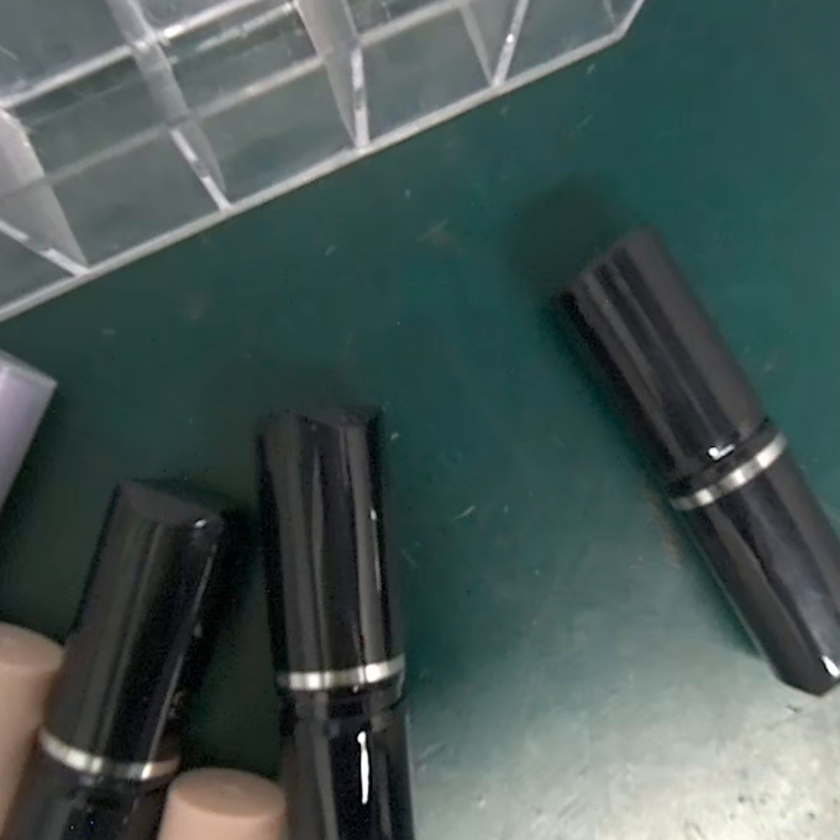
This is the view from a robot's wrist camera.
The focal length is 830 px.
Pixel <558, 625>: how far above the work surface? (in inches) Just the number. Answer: 0
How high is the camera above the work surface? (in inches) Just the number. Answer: 6
